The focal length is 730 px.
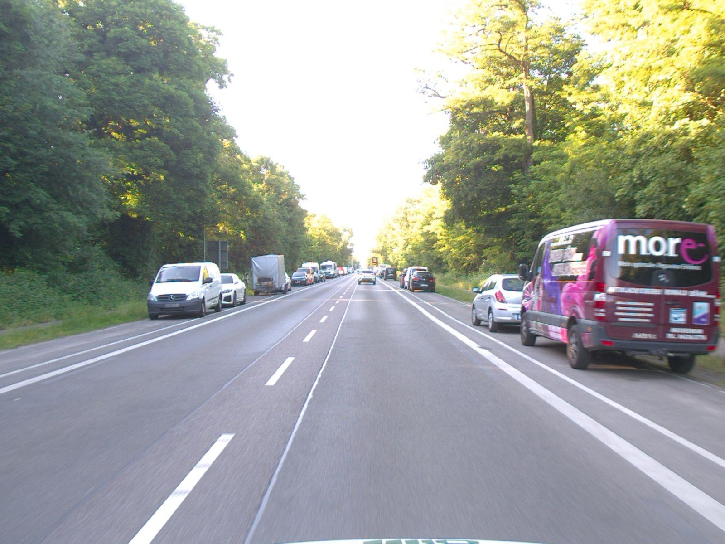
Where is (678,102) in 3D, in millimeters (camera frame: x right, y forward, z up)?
(11396, 26034, 5826)

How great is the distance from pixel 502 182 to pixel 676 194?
21031mm

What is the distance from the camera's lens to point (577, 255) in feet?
40.4

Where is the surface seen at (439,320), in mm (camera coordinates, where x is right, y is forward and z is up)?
(2477, 23354, -1482)

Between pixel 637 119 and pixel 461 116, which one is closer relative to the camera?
pixel 637 119

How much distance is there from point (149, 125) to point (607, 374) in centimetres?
3433

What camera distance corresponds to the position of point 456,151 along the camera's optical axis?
45501 millimetres

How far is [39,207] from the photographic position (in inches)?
1221

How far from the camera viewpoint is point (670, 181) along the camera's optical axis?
23.8 meters

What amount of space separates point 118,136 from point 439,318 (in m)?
25.9

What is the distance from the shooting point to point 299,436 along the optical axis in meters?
6.75

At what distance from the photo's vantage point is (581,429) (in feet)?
23.6

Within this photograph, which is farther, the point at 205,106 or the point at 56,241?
the point at 205,106

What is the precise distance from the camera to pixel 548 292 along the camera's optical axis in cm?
1387

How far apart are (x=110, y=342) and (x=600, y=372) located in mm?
11107

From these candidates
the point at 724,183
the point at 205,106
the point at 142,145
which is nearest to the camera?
the point at 724,183

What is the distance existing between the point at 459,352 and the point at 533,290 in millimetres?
2425

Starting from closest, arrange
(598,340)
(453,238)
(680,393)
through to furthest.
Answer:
1. (680,393)
2. (598,340)
3. (453,238)

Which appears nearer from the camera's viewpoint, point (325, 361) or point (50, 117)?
point (325, 361)

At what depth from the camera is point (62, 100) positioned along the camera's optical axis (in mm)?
31915

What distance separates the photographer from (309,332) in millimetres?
17863

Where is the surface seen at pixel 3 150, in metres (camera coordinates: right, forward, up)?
(-13.70, 28.29, 4.42)

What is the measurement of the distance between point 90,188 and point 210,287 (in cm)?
885
